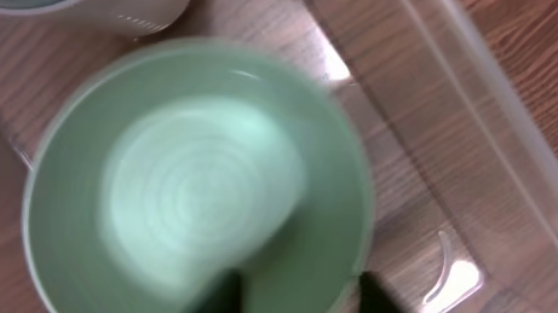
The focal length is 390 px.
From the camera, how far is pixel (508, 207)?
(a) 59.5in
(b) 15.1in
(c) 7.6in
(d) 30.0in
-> c
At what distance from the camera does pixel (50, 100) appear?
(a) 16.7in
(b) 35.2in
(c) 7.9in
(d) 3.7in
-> c
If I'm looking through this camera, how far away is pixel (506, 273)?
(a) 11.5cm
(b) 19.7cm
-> b
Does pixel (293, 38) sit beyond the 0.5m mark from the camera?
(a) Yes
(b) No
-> b
